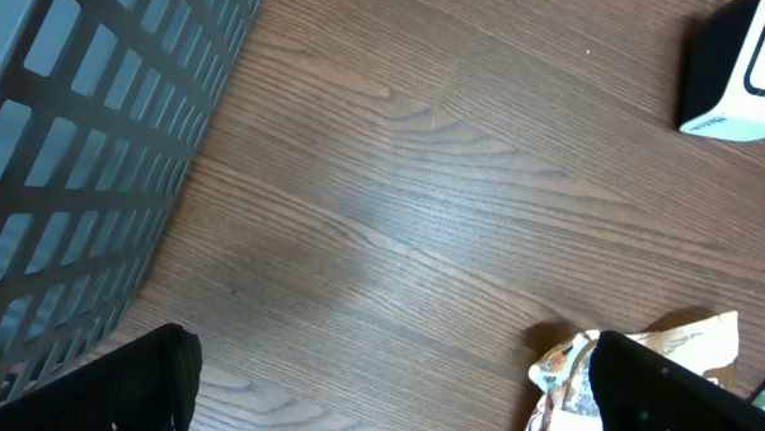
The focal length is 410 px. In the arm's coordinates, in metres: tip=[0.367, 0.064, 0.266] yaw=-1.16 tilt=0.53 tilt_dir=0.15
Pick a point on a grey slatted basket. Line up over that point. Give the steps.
Grey slatted basket: at (112, 45)
Spot straight below the gripper: (344, 256)
Error right in the image ~ -0.100 m
Error up in the image ~ 0.098 m
Image right, in the arm's axes = (cos(yaw), sin(yaw)) = (cos(-1.16), sin(-1.16)) = (0.399, -0.917)
Image up, in the arm's axes = (-sin(yaw), cos(yaw)) = (0.917, 0.399)
Move = error right * image right + error up * image up = -0.100 * (0.399, -0.917) + 0.098 * (0.917, 0.399) = (0.050, 0.131) m
New position = tip + move = (0.367, 0.064) + (0.050, 0.131) = (0.417, 0.195) m
Length of the move = sqrt(0.050**2 + 0.131**2) = 0.140 m
Lined up to begin with (within 0.02 m)? 0.140 >= 0.02, so no
